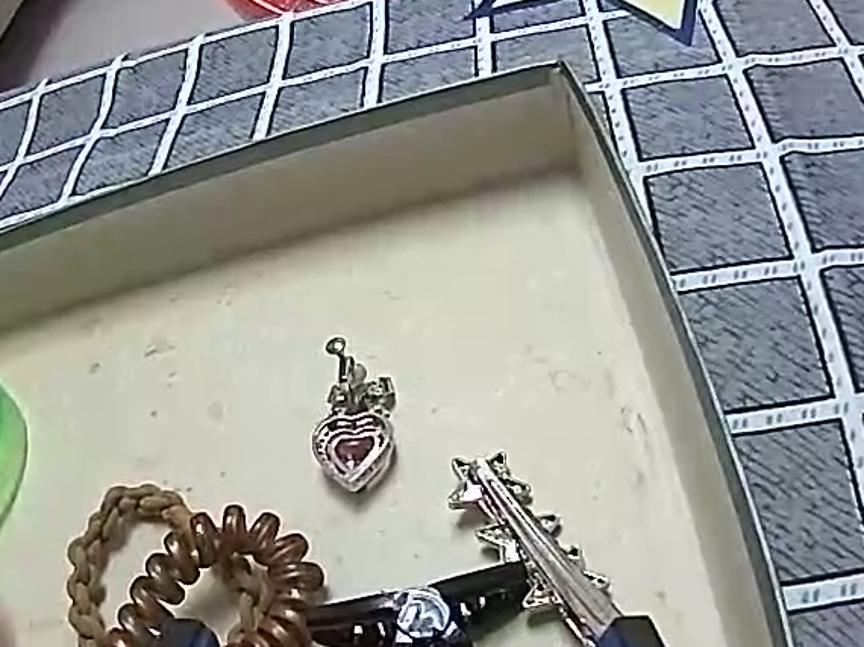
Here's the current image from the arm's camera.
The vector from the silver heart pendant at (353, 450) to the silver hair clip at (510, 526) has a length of 0.043 m.
